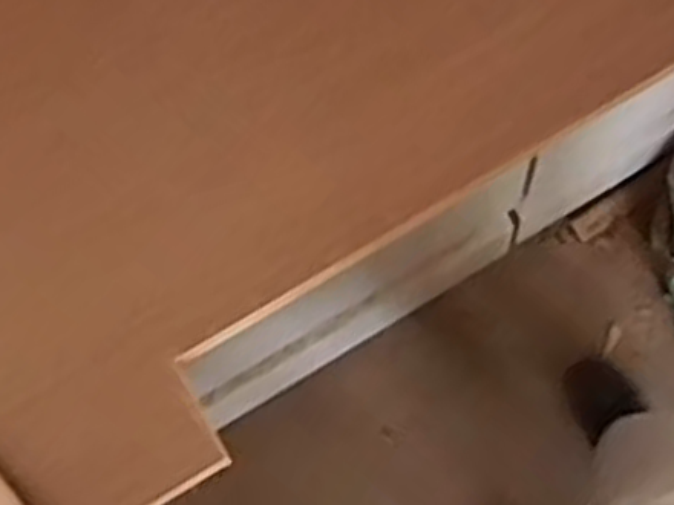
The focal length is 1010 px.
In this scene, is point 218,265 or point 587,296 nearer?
point 218,265

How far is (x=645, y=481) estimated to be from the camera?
0.78 meters

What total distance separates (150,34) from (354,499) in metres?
1.01

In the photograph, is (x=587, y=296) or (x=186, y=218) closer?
(x=186, y=218)

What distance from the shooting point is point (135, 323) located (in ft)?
1.99

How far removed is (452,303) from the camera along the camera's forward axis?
164.0 centimetres

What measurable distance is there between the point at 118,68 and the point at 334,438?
3.249ft

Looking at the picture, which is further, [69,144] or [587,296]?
[587,296]

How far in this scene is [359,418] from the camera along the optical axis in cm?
155.9

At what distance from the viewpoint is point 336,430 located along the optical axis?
1.57 m

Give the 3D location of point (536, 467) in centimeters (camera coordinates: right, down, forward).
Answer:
(31.4, 33.6, 158.6)

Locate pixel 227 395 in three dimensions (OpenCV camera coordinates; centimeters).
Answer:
(-13.0, 17.1, 123.8)

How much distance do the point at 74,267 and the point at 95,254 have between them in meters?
0.01

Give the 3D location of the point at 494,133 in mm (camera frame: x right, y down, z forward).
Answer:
(106, -80, 674)

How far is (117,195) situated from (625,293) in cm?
119.9

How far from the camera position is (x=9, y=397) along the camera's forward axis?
605mm

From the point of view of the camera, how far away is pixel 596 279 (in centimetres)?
167.6

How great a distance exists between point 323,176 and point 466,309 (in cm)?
101.3

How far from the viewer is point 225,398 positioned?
48.72 inches

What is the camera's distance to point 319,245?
25.05 inches

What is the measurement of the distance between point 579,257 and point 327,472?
54.4cm
